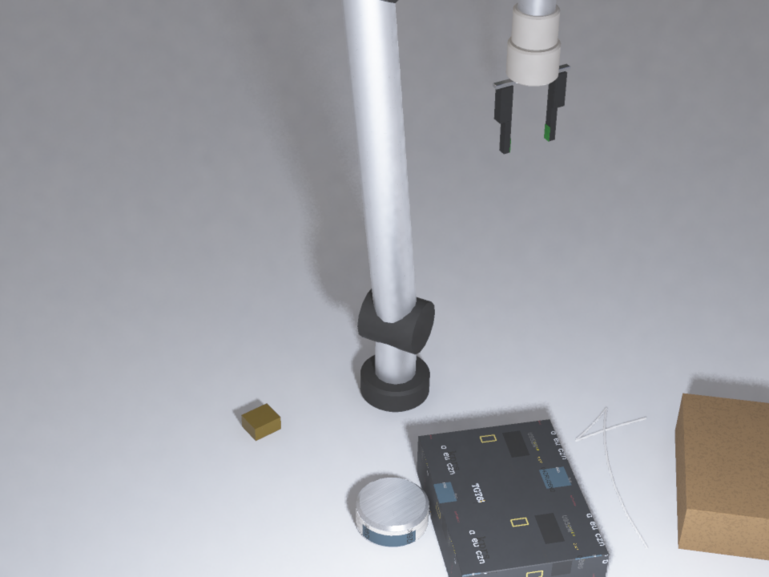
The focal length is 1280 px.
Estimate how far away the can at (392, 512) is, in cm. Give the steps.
Actual span: about 8.3 cm
Endpoints: (356, 512), (428, 512)
Apparent span = 428 - 356 = 72 px
Distance = focal length * actual span / apparent span = 1280 * 8.3 / 72 = 147.6 cm
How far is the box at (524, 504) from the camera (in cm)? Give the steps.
Actual span: about 17.6 cm
Endpoints: (430, 516), (583, 497)
Apparent span = sqrt((583 - 430)^2 + (516 - 497)^2) = 154 px
Distance = focal length * actual span / apparent span = 1280 * 17.6 / 154 = 146.3 cm
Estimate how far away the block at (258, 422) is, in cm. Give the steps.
Actual span: about 4.4 cm
Endpoints: (245, 429), (277, 414)
Apparent span = sqrt((277 - 245)^2 + (429 - 414)^2) = 35 px
Distance = focal length * actual span / apparent span = 1280 * 4.4 / 35 = 160.9 cm
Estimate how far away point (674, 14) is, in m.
2.620
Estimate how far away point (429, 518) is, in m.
1.509
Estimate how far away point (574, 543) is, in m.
1.398
